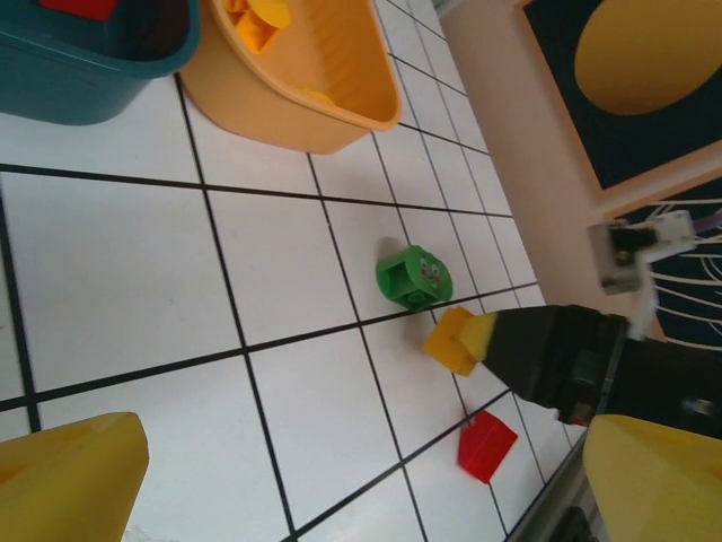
Would a line sliding down from the top of the photo reach the green lego at 414,279 before the red lego at 487,440?
yes

In normalised coordinates running from -1 at the left edge to +1 at the right edge, is the red lego at 487,440's horizontal coordinate negative or positive?
positive

To centre the red lego at 487,440, which direction would be counterproductive to pan, left or right?
left

